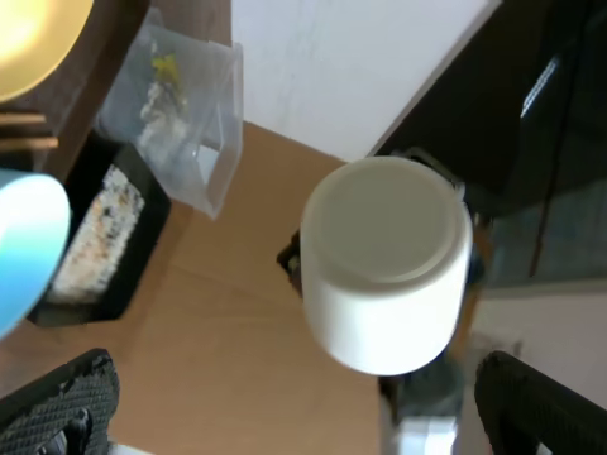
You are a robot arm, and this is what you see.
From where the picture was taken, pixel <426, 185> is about 0.143 meters away.
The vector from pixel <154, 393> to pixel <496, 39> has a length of 0.833 meters.
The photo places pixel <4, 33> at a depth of 0.240 meters.
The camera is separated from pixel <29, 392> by 0.070 meters.
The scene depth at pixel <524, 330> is 2.988 meters.
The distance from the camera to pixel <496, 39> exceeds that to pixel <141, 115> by 0.126 meters.
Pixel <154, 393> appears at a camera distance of 0.783 meters.
